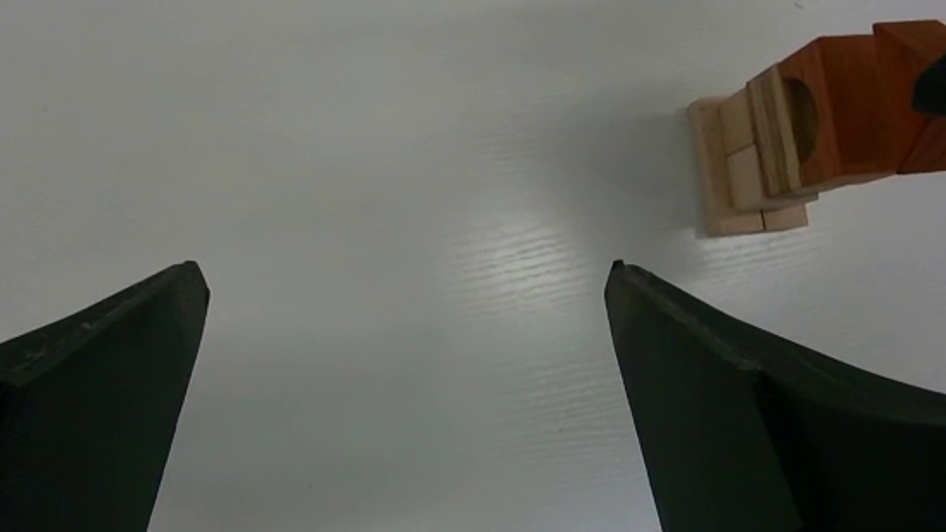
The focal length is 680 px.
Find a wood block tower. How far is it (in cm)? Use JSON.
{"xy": [827, 121], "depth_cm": 28.0}
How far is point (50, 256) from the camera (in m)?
0.35
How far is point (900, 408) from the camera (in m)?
0.07
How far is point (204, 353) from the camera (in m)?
0.35
